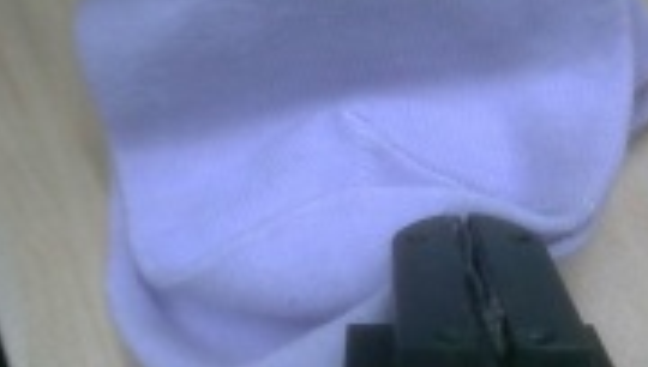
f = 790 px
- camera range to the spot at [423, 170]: 0.107 meters.
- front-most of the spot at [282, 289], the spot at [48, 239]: The spot at [282, 289].
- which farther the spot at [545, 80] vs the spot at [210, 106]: The spot at [210, 106].
